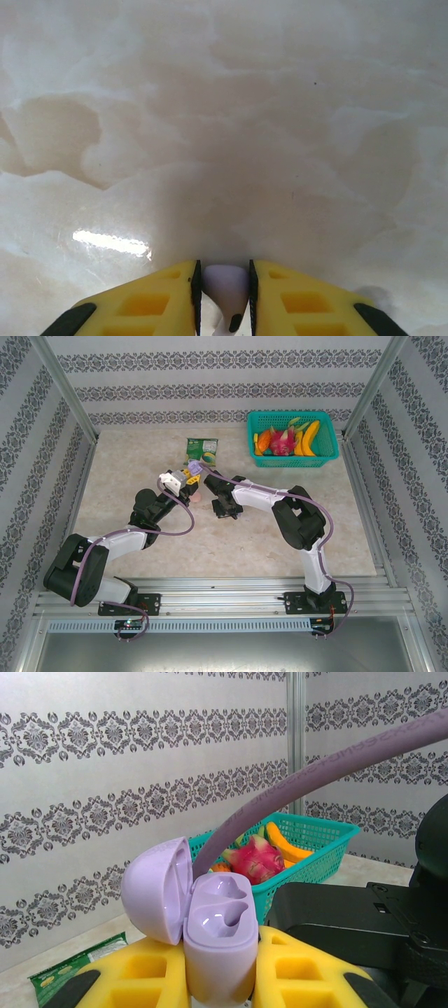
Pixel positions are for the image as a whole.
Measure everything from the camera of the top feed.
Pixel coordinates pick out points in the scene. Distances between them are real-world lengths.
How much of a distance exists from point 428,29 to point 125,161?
9.5 cm

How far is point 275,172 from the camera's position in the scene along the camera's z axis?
85mm

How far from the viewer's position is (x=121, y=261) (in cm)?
9.4

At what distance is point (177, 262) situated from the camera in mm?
93

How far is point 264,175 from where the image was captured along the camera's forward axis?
0.09 metres

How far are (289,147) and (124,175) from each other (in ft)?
0.17

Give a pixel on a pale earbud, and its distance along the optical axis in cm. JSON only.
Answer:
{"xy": [220, 289], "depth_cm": 8.5}

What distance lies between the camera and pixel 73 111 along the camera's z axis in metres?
0.08

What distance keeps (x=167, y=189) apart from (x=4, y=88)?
57 mm

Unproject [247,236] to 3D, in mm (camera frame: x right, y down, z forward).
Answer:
(8, 22, 90)

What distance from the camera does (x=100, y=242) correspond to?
0.303 ft

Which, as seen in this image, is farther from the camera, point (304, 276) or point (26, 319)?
point (26, 319)

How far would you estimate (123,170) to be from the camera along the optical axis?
87 mm

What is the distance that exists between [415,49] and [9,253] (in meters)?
0.14

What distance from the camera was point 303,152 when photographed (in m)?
0.08

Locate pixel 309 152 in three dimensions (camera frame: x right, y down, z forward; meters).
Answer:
(0.026, -0.005, 0.084)
